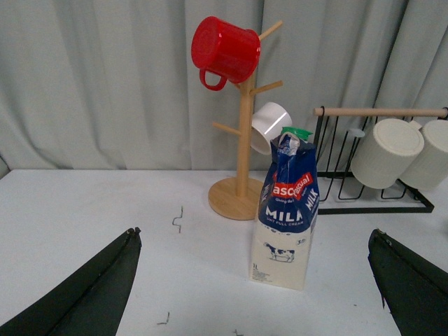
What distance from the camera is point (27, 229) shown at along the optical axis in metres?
0.463

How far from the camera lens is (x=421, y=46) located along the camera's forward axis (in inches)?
18.09

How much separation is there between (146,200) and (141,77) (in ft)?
0.736

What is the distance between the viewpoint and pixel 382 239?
92 mm

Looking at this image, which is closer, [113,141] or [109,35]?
[109,35]

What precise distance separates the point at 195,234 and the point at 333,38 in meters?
0.403

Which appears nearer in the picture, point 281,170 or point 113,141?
point 281,170

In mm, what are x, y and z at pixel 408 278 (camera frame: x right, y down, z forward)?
(54, 31, 81)

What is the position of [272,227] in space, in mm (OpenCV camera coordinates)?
(56, 63, 318)

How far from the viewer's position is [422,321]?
7.7 cm

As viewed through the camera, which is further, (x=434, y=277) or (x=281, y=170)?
(x=281, y=170)

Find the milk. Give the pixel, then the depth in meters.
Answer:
[285, 209], 0.299 meters

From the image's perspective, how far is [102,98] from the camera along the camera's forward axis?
0.516m

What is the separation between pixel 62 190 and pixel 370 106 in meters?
0.632

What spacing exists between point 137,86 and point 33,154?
0.296 meters

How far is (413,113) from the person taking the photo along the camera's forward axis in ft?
1.582

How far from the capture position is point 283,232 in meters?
0.317

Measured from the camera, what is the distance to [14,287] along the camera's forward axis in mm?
371
